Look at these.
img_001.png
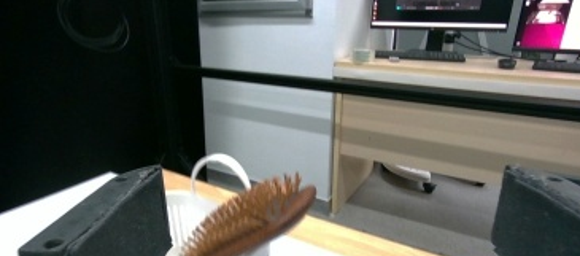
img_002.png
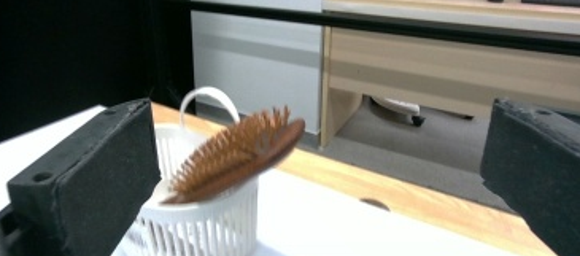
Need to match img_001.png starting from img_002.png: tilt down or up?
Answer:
up
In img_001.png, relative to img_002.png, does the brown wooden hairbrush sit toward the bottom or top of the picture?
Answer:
bottom
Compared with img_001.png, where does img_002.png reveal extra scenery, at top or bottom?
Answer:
bottom
